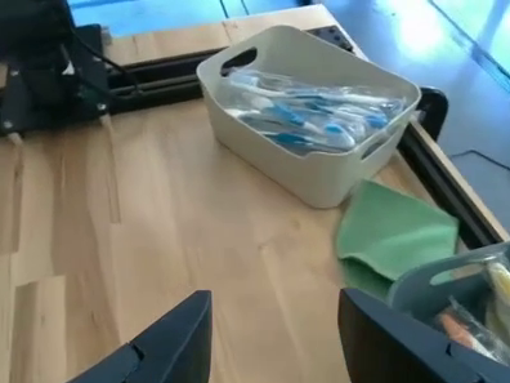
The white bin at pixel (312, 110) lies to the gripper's right.
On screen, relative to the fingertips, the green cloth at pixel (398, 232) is higher.
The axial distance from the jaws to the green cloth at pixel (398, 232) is 253 mm.
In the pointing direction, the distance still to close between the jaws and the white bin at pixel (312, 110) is 325 mm.
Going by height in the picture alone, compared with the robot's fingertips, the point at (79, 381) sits lower.
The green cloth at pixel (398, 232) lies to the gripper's right.
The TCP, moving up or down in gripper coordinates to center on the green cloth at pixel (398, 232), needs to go 76 mm down.
